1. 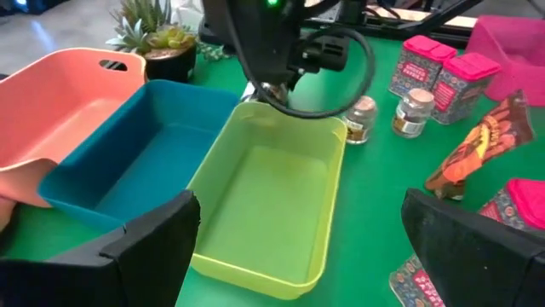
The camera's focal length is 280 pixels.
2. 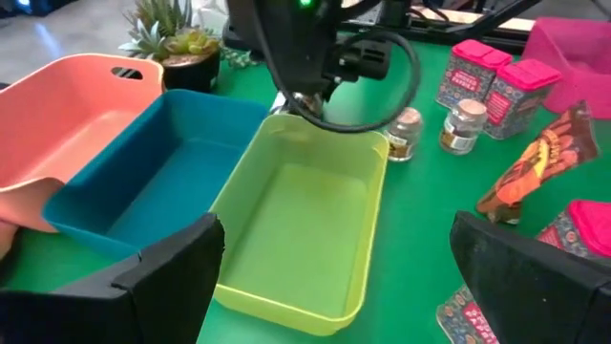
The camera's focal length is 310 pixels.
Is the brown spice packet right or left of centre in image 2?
right
